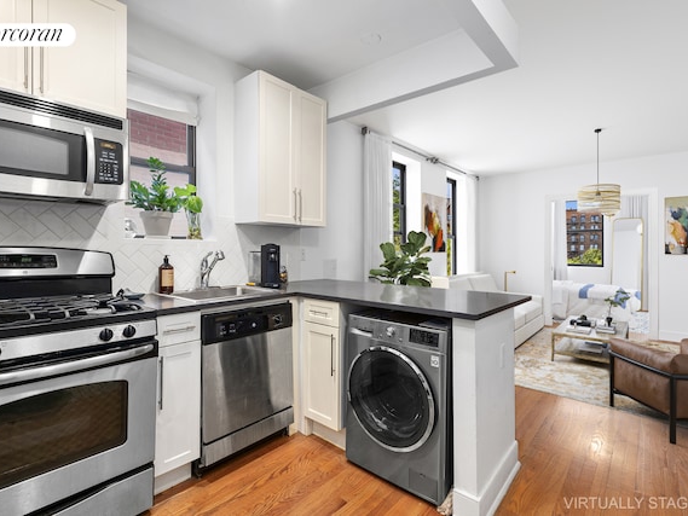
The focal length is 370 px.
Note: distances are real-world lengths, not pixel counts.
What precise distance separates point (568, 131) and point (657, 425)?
10.7 ft

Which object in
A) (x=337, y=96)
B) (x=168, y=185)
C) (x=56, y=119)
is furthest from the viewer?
(x=337, y=96)

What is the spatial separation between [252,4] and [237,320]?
1883 millimetres

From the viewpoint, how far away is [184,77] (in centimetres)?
255

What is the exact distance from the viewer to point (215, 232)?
273cm

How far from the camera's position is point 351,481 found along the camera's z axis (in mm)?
2016

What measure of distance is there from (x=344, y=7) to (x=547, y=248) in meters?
5.71

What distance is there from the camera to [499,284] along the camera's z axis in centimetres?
703

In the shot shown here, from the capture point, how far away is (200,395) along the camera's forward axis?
1.94m

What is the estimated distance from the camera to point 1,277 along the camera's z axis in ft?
5.57

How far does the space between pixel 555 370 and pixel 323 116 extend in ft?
11.4

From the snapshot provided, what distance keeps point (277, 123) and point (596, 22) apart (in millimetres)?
2179

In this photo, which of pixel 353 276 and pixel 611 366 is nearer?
pixel 611 366

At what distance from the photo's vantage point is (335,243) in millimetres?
3831

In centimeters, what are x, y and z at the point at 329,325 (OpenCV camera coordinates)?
(-9, 43, 230)

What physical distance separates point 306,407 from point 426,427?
93cm

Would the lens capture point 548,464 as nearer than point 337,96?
Yes

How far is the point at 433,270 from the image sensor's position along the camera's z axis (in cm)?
574

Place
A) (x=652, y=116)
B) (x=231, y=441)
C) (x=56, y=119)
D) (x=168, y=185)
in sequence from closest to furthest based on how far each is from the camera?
(x=56, y=119) < (x=231, y=441) < (x=168, y=185) < (x=652, y=116)

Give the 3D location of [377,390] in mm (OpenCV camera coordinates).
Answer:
(186, 744, 2059)

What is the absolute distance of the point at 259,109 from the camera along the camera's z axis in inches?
104

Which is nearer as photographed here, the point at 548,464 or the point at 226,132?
the point at 548,464

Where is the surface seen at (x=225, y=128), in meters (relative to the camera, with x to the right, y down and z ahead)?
(-0.92, -1.00, 2.79)
